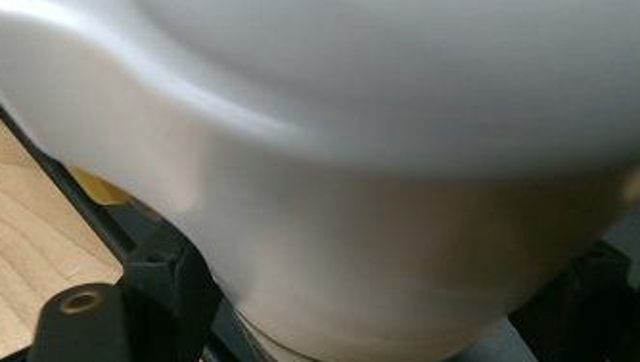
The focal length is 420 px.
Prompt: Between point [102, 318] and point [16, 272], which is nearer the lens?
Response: point [102, 318]

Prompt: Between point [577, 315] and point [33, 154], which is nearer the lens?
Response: point [577, 315]

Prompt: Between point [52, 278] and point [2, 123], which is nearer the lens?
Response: point [52, 278]

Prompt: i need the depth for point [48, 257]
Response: about 18.2 cm

